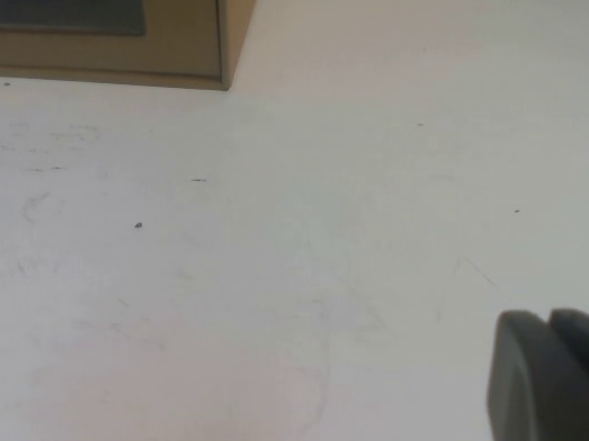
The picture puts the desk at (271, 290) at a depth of 31.2 centimeters.
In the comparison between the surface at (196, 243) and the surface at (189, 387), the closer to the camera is the surface at (189, 387).
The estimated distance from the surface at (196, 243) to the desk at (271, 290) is 5.0 centimeters.
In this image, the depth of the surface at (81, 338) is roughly 28.9 centimeters.
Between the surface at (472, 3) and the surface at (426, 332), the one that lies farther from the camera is the surface at (472, 3).
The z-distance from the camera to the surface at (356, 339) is 29.0 centimeters.
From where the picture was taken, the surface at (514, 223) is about 35.1 centimeters away.
